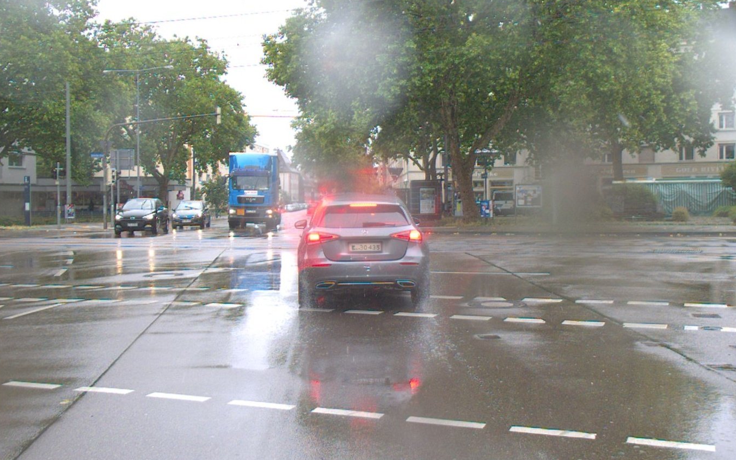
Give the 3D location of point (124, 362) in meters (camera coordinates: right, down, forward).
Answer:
(-2.23, 1.15, 8.00)

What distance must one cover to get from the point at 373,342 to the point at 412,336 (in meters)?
1.92

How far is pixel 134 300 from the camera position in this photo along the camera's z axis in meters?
12.9

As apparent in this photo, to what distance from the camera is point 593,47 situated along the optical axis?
4662cm

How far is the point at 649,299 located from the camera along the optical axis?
39.6 ft

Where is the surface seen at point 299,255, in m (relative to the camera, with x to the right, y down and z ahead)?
(-0.86, 0.30, 11.05)

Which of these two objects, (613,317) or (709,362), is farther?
(613,317)

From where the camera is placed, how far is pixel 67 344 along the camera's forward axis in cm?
901

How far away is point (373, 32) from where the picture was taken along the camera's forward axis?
42045 mm

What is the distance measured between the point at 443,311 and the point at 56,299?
19.9 feet

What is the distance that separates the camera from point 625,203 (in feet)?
196

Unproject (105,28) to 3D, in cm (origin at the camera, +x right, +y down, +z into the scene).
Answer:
(-1974, -1444, 6517)

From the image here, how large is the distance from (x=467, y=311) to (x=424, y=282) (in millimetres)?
637

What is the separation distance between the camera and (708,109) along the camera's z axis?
7778 cm

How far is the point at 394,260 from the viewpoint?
1109 centimetres

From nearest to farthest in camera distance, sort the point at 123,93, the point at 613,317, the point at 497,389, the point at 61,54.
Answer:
the point at 497,389
the point at 613,317
the point at 61,54
the point at 123,93

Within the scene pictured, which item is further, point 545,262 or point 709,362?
point 545,262

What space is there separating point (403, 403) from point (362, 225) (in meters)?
2.18

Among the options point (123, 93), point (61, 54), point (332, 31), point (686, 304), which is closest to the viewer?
point (686, 304)

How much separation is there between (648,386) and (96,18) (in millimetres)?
66806

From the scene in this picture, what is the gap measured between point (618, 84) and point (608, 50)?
3.69m

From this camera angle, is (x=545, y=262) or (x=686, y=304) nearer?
(x=686, y=304)

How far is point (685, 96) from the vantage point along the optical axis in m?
68.6
